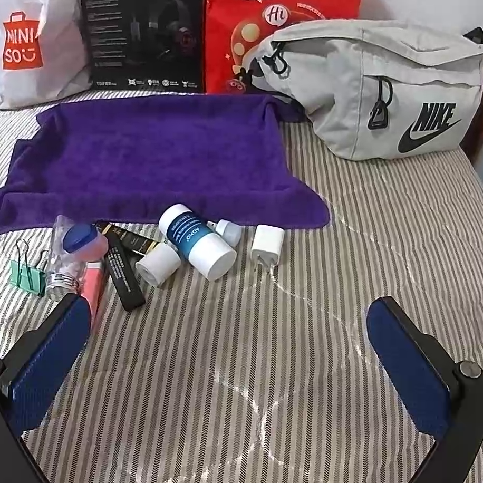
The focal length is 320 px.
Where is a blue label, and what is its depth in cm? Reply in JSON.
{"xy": [186, 229], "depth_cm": 29.3}
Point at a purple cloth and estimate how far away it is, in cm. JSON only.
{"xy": [131, 157], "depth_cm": 40.6}
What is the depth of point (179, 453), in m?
0.18
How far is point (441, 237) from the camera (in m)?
0.33
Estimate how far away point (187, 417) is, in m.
0.21
